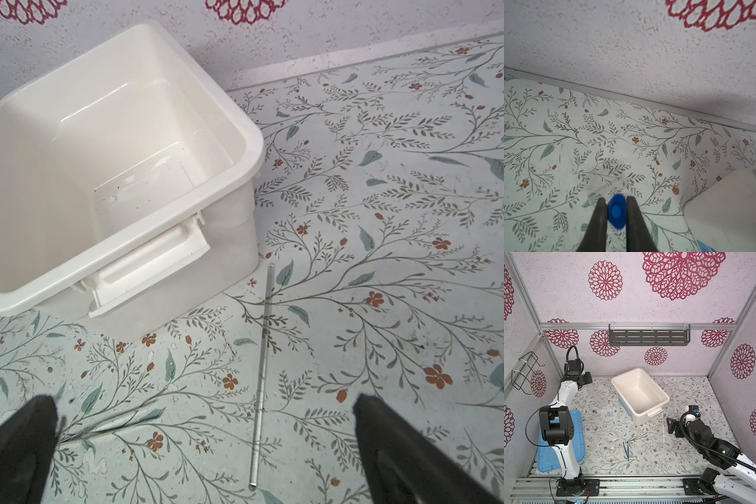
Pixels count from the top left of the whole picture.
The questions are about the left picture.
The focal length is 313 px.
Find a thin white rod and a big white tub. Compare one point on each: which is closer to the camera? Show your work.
Thin white rod: at (261, 375), depth ≈ 30.4 cm
Big white tub: at (242, 124), depth ≈ 24.1 cm
Depths: 24.1 < 30.4
Closer to the camera: big white tub
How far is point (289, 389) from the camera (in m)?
0.29
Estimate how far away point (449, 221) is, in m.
0.33
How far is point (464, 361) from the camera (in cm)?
26.4
